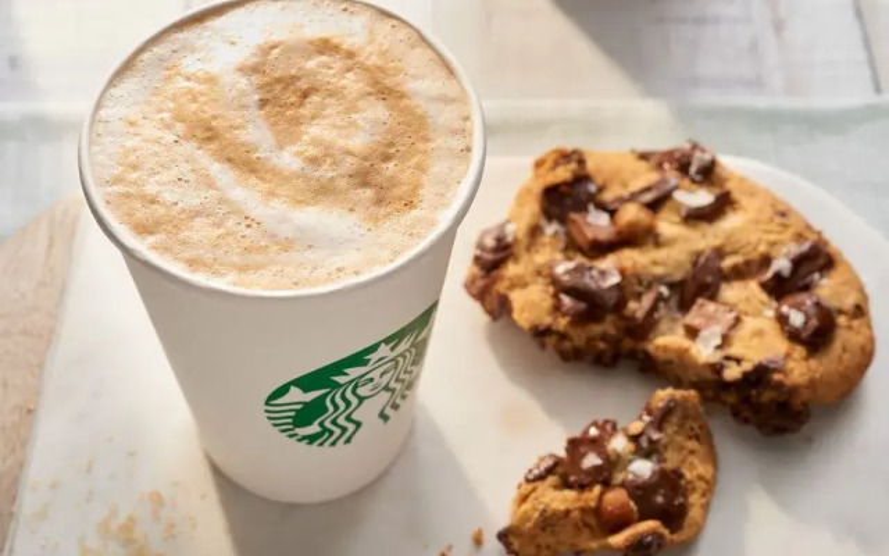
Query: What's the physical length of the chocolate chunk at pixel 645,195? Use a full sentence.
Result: The physical length of the chocolate chunk at pixel 645,195 comes to roughly 0.8 in.
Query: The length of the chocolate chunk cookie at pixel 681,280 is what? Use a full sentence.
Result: In real life, the chocolate chunk cookie at pixel 681,280 is about 3.6 in long.
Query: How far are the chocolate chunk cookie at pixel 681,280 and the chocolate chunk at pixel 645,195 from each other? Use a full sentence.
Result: From the chocolate chunk cookie at pixel 681,280 to the chocolate chunk at pixel 645,195 it is 1.0 in.
